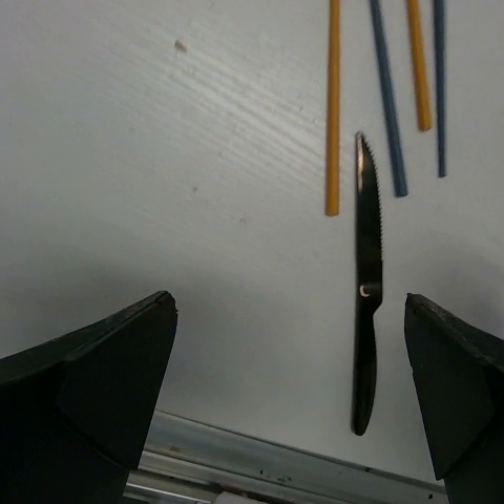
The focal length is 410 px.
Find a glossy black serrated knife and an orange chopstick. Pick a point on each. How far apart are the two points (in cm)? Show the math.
Glossy black serrated knife: pixel (368, 226), depth ≈ 28.2 cm
Orange chopstick: pixel (423, 109), depth ≈ 27.7 cm
Offset in the image plane ≈ 8.7 cm
Depth offset = 28.2 - 27.7 = 0.5 cm
Straight-line distance = sqrt(offset in the image plane^2 + depth offset^2) = sqrt(8.7^2 + 0.5^2) = 8.7 cm
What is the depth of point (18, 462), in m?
0.070
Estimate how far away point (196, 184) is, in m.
0.245
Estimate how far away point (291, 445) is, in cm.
29.7
